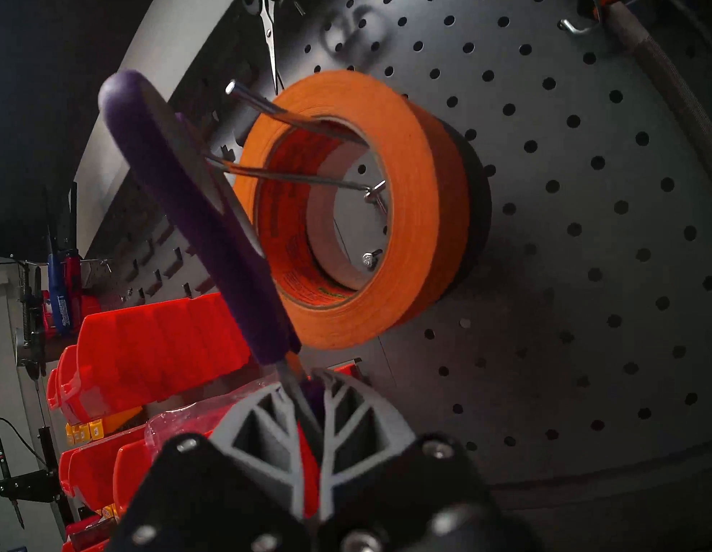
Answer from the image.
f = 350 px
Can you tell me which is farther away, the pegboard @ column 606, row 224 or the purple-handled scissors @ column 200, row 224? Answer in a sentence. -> That would be the pegboard.
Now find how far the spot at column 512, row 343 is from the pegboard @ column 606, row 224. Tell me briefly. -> About 8.1 cm, straight-line.
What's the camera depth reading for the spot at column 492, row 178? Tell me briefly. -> 20.6 cm or so.
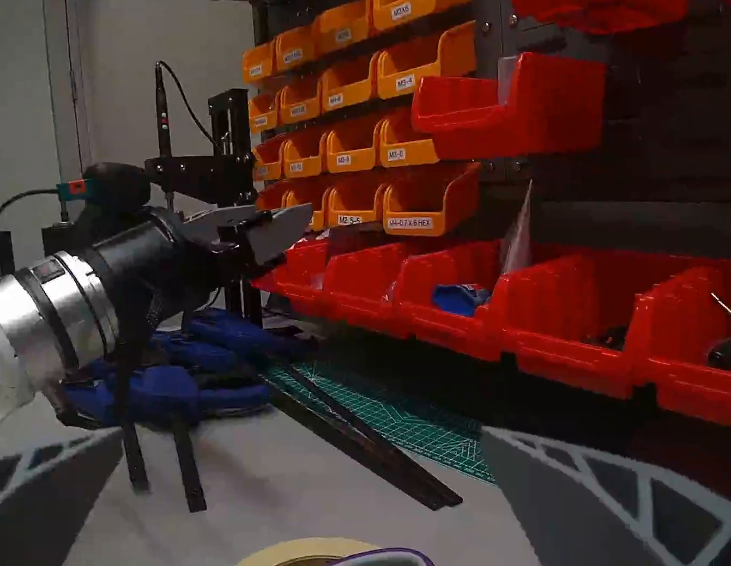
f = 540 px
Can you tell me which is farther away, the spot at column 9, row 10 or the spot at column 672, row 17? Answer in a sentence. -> That would be the spot at column 9, row 10.
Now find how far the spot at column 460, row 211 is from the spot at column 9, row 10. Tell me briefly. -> About 220.5 cm, straight-line.
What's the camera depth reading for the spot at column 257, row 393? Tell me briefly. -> 52.9 cm or so.
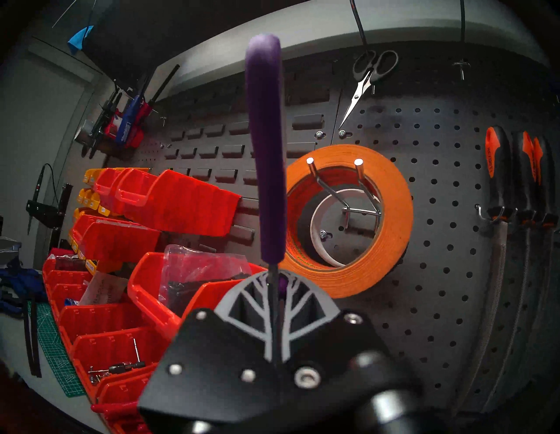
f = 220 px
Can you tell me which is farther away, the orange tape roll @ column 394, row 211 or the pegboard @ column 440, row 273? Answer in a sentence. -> That would be the pegboard.
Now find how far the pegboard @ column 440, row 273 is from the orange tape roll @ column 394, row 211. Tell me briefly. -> About 14.5 cm, straight-line.
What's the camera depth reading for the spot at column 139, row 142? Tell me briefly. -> 64.9 cm or so.
